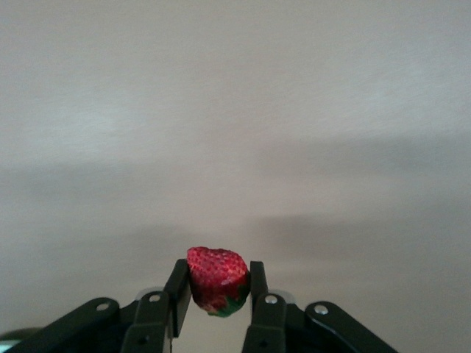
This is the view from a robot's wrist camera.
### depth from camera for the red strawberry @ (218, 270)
Roughly 13.6 centimetres

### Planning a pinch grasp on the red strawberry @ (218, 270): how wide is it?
Roughly 2.9 centimetres

